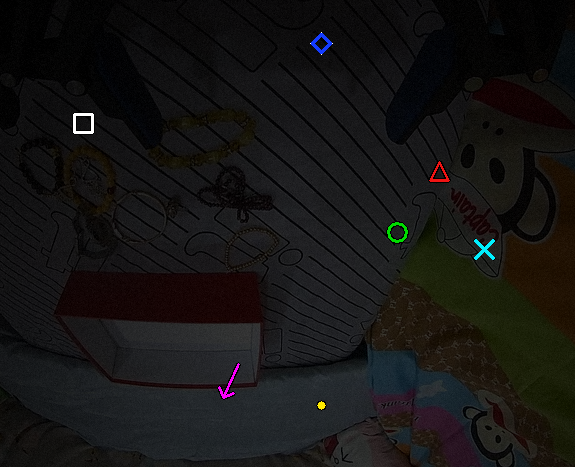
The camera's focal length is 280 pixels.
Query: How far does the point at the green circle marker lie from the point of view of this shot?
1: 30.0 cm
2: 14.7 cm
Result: 1: 30.0 cm
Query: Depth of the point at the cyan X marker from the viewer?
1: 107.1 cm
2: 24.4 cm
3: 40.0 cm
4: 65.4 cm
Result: 2: 24.4 cm
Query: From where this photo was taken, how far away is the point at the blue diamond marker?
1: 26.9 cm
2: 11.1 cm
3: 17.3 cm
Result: 3: 17.3 cm
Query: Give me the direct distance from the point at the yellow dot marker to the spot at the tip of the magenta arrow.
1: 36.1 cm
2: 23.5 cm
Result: 2: 23.5 cm
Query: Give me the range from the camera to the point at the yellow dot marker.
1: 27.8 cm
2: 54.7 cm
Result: 2: 54.7 cm
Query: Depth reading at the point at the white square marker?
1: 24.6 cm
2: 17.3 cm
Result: 2: 17.3 cm
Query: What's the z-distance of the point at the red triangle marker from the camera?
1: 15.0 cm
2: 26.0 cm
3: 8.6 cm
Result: 2: 26.0 cm
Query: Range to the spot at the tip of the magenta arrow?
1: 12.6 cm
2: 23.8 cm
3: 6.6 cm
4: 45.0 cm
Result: 4: 45.0 cm
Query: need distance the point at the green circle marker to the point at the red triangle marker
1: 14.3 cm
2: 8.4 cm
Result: 2: 8.4 cm
